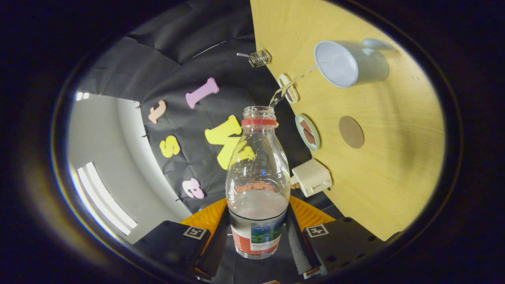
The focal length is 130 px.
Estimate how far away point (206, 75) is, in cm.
78.7
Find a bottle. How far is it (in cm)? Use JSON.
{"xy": [258, 173], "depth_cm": 9.6}
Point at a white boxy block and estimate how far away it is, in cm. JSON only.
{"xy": [311, 177], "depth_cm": 53.0}
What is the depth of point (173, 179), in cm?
107.1
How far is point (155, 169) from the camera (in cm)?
109.3
